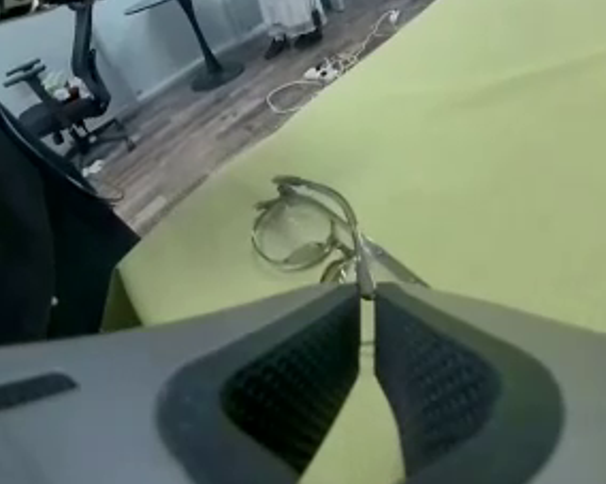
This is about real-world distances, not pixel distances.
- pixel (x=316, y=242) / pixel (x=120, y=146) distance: 2.2 m.
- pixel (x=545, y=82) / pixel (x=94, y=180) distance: 2.2 m.
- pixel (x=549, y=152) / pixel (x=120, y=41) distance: 2.6 m.
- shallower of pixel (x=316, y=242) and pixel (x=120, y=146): Pixel (x=316, y=242).
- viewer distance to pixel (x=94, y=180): 1.8 m.
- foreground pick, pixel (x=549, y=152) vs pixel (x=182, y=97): Pixel (x=549, y=152).
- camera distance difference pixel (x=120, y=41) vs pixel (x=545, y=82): 1.7 m.
